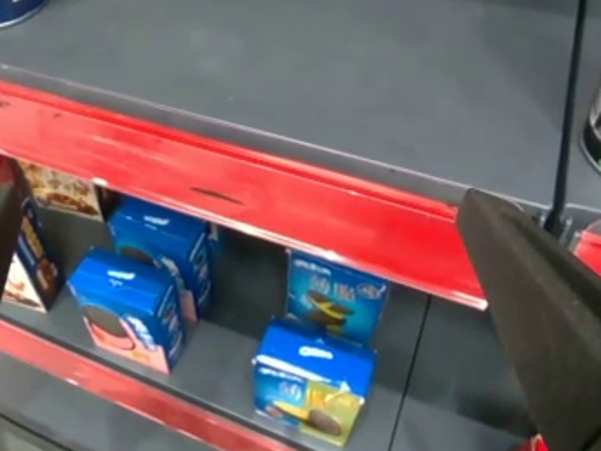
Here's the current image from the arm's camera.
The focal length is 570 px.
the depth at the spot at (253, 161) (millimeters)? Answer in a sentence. It's about 259 mm away.
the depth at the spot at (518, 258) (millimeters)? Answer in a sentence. It's about 108 mm away.
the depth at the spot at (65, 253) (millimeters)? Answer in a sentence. It's about 666 mm away.
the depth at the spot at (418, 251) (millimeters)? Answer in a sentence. It's about 259 mm away.
